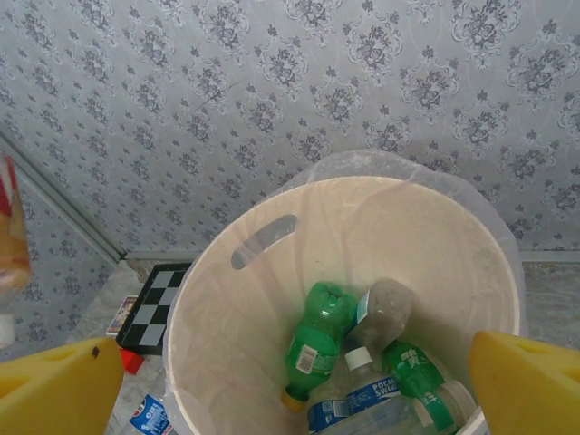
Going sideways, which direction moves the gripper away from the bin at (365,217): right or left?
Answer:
left
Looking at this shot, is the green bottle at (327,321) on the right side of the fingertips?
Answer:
Yes
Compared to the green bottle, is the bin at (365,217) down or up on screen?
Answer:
up
